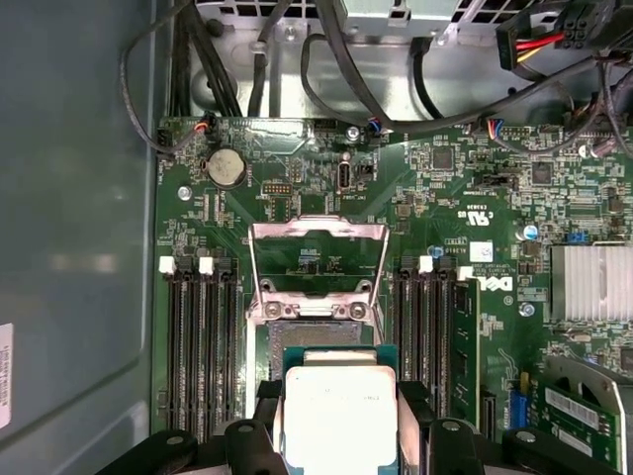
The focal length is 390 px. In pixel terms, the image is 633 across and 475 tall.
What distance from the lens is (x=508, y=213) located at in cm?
22.4

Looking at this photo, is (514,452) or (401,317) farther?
(401,317)

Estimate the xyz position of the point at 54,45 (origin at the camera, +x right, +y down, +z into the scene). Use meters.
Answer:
(-0.092, -0.069, 0.136)

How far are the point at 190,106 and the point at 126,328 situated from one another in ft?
0.442

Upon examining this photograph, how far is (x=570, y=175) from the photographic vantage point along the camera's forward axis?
225 millimetres

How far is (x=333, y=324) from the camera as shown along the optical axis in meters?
0.215

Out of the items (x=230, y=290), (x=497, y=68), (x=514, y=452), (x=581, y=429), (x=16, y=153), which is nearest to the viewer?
(x=514, y=452)

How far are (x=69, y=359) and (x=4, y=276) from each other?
0.047 m

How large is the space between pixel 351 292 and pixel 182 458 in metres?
0.135

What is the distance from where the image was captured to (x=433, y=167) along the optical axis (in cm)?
22.4

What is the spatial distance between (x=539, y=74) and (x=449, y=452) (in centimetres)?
20.4

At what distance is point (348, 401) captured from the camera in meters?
0.143

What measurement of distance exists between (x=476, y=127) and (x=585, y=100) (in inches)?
2.98

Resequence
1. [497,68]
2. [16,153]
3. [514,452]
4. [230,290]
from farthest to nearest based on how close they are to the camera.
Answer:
[497,68], [230,290], [16,153], [514,452]

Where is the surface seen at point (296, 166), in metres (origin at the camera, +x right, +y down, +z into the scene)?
(-0.011, -0.043, 0.222)

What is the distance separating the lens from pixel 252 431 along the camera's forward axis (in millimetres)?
102

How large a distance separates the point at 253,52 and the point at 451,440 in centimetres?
23.2

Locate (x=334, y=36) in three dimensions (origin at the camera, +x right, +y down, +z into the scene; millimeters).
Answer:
(7, -82, 155)

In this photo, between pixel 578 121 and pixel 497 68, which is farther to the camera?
pixel 497 68

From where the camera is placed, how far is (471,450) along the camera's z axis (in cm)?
9.1

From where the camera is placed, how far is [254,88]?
238 mm

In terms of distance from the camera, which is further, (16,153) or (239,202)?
(239,202)

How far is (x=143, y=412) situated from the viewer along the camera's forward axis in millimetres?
211
